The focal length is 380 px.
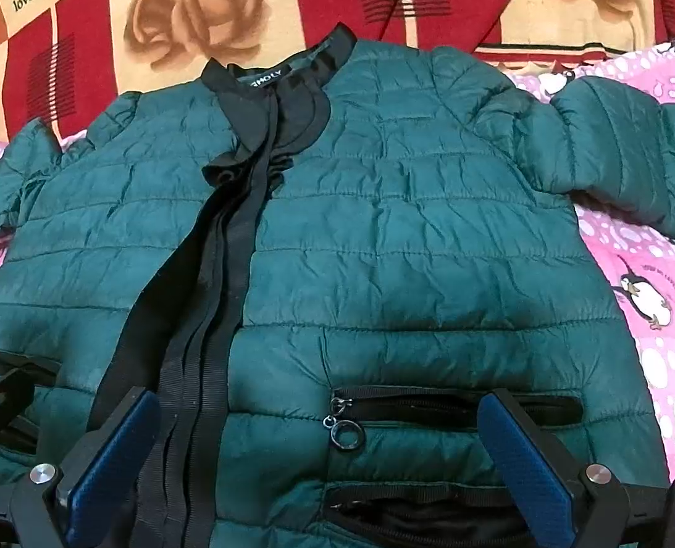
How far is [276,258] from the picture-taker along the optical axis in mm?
204

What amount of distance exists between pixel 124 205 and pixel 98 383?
0.475ft

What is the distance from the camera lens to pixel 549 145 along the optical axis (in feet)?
0.73

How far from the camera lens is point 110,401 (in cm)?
14.5

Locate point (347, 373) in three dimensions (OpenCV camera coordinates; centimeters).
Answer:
(0.4, 4.3, 15.9)

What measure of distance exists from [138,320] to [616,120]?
0.36m

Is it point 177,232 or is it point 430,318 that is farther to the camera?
point 177,232

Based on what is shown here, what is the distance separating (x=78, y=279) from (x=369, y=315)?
18.8cm

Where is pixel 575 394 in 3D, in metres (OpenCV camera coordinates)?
(0.108, 0.053, 0.141)

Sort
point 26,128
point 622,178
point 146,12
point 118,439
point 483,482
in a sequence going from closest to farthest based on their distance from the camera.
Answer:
point 118,439 → point 483,482 → point 622,178 → point 26,128 → point 146,12

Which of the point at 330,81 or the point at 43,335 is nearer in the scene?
the point at 43,335

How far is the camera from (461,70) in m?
0.32

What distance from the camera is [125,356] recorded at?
15.8cm

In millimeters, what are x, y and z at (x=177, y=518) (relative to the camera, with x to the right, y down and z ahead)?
(-64, 100, 122)

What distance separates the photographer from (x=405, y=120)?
0.29m

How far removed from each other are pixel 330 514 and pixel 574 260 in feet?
0.59

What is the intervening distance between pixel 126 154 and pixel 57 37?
37.7cm

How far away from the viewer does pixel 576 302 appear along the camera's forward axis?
6.60 inches

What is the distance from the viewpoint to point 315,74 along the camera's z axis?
348mm

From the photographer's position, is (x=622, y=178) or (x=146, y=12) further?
(x=146, y=12)

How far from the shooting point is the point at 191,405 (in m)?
0.15

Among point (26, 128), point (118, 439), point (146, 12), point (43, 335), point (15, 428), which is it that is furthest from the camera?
point (146, 12)

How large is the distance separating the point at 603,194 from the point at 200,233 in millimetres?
268
